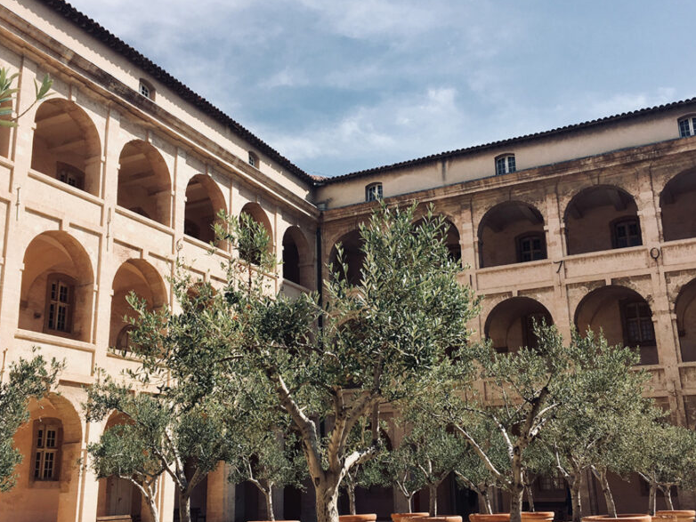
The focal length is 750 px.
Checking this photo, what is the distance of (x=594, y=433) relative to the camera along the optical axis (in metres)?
11.8

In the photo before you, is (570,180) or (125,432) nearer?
(125,432)

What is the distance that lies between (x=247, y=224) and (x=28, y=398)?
164 inches

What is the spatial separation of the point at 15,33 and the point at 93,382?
781 centimetres

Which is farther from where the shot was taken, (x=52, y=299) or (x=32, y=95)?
(x=52, y=299)

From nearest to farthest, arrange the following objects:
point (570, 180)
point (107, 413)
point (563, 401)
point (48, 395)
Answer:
point (563, 401) → point (107, 413) → point (48, 395) → point (570, 180)

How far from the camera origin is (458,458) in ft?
58.3

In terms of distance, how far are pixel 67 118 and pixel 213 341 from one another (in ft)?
45.1

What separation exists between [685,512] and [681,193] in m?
12.4

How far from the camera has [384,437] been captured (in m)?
24.6

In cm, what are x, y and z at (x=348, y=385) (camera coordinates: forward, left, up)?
(747, 0, -123)

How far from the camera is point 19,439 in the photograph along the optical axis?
1860 centimetres

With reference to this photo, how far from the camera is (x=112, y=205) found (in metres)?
18.5

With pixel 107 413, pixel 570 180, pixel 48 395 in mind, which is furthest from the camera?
pixel 570 180

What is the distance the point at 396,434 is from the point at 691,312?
10.4 meters

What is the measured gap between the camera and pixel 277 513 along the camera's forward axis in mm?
23677

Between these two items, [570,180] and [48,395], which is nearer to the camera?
[48,395]

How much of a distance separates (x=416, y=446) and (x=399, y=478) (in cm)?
118

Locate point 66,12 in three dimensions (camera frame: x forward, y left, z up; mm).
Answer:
(17855, 6693, 5921)

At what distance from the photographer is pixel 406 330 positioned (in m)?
6.69

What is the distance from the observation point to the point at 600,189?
81.1ft

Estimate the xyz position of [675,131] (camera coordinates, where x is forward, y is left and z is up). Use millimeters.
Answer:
(22819, -9870, 3923)

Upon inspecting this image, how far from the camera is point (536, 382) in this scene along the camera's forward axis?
13103mm
